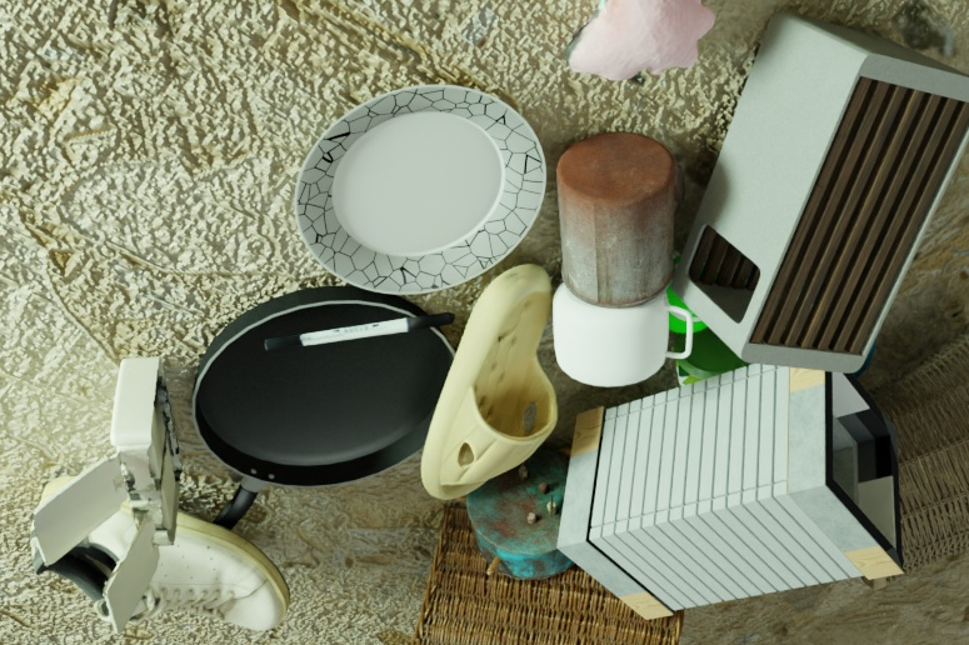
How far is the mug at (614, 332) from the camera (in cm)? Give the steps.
Edges: (552, 335), (693, 335)
Actual size parallel to the image plane ≈ 11.5 cm
Size in the image = 693 - 552 = 141 px
Focal length ≈ 1150 px
Depth = focal length · actual size / size in the image = 1150 · 11.5 / 141 = 93.8 cm
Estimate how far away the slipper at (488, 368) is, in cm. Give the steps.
Edges: (535, 264), (448, 501)
Actual size parallel to the image plane ≈ 21.6 cm
Size in the image = √((535 - 448)² + (501 - 264)²) = 252 px
Depth = focal length · actual size / size in the image = 1150 · 21.6 / 252 = 98.6 cm
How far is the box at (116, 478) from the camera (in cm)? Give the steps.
Edges: (158, 359), (36, 570)
Actual size parallel to the image plane ≈ 19.2 cm
Size in the image = √((158 - 36)² + (570 - 359)²) = 244 px
Depth = focal length · actual size / size in the image = 1150 · 19.2 / 244 = 90.5 cm
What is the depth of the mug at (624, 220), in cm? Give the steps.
Edges: (616, 132), (616, 308)
Actual size parallel to the image plane ≈ 13.6 cm
Size in the image = 308 - 132 = 176 px
Depth = focal length · actual size / size in the image = 1150 · 13.6 / 176 = 88.9 cm
